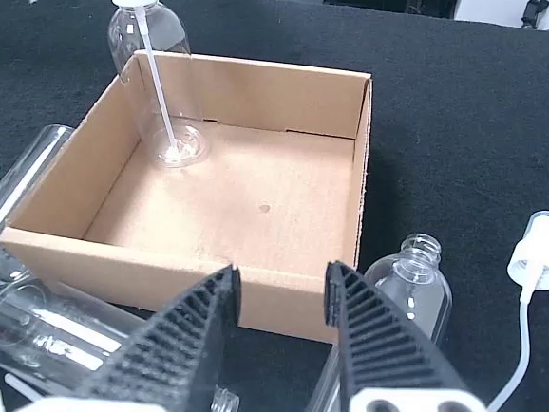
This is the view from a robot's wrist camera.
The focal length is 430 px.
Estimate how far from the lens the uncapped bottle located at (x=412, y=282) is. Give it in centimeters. 19.2
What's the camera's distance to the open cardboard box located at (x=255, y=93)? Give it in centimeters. 27.9
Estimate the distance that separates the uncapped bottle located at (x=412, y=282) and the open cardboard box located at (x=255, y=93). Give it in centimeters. 15.6
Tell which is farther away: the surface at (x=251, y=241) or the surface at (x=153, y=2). surface at (x=251, y=241)
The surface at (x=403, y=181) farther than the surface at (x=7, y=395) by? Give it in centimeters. 7.9
